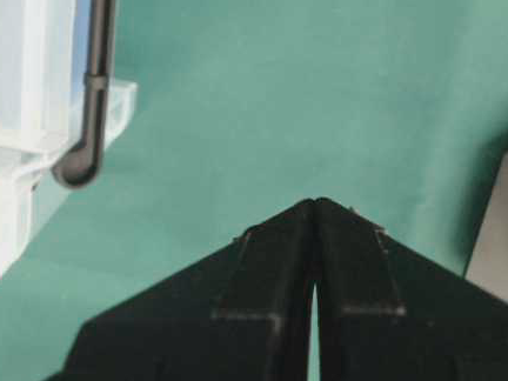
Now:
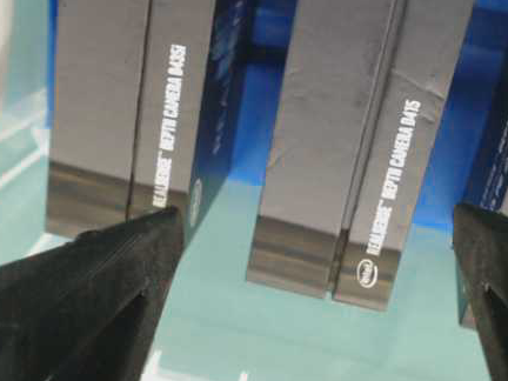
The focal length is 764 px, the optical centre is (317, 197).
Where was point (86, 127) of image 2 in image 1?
out of view
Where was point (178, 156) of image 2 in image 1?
out of view
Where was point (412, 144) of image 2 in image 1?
out of view
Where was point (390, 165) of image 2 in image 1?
out of view
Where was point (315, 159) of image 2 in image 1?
out of view
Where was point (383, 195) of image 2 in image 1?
out of view
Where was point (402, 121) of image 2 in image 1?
out of view
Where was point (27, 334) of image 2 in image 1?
on the gripper
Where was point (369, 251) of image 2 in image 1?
out of view
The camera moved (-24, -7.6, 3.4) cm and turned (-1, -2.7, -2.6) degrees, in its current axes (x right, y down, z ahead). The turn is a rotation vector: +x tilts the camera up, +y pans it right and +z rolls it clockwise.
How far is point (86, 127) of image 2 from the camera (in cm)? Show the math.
Same point in image 1: out of view, so can't triangulate
Estimated depth ≈ 27.2 cm
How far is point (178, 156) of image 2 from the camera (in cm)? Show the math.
Same point in image 1: out of view, so can't triangulate
Estimated depth ≈ 27.1 cm
